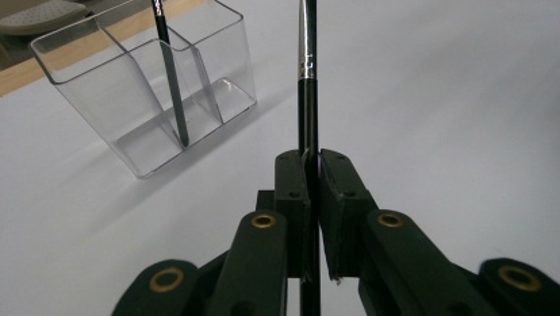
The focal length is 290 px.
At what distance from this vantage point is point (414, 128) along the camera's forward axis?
9.87 inches

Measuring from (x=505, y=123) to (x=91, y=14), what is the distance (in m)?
1.949

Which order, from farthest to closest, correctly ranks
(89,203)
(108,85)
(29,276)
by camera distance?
(89,203) > (29,276) > (108,85)

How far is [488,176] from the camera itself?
0.718 feet

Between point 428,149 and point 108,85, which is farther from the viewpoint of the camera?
point 428,149

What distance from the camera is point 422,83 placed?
0.927ft

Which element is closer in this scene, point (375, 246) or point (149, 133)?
point (375, 246)

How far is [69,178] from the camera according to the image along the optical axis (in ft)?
0.807

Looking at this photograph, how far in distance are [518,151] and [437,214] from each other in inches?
3.63

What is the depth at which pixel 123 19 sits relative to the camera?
0.213 meters

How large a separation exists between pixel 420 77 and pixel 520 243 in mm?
168

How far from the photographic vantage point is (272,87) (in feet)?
0.964

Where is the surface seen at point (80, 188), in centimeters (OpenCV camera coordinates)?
(-16.4, 2.5, 24.0)

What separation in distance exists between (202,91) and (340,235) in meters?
0.181

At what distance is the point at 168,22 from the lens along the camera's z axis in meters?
0.236

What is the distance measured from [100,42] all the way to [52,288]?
0.565 ft

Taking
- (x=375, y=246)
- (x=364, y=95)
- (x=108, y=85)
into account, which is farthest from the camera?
(x=364, y=95)

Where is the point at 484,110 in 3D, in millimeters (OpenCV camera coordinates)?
(181, -42, 256)

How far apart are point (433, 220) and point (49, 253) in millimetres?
273

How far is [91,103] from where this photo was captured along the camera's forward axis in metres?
0.174

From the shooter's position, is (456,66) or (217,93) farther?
(456,66)

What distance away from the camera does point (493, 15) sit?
0.337m

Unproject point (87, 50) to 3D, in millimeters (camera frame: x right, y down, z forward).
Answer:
(-136, -76, 206)
